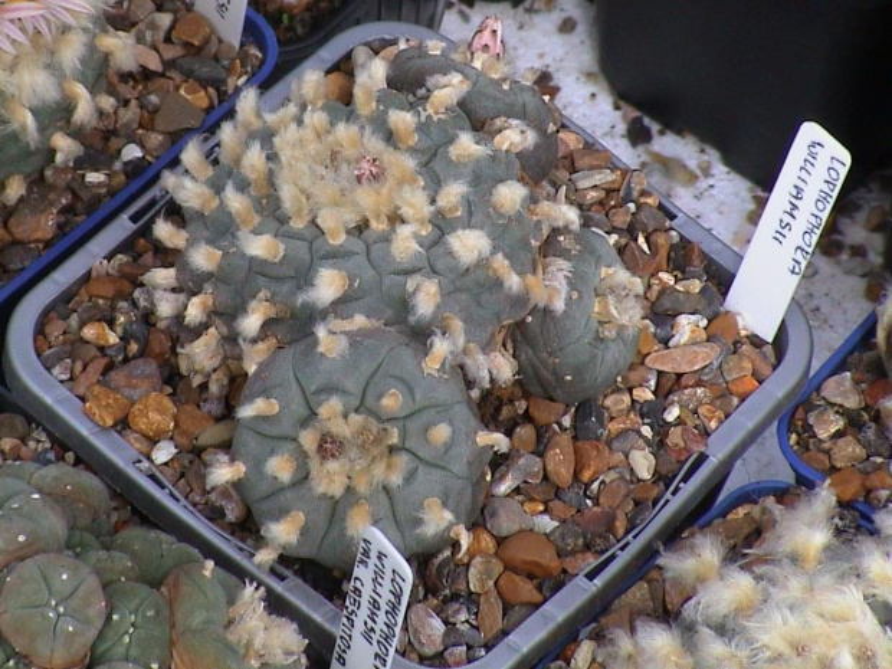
Let me know whether the peyote cactus located at [380, 294] exceeds 19 centimeters in width.
A: Yes B: No
B

How long is the brown pebble located at [684, 357] from one end to the other (cm)?
1.8 centimeters

What would you say the width of the white plastic plant label located at [789, 230] is (cm)?
1.4 centimeters

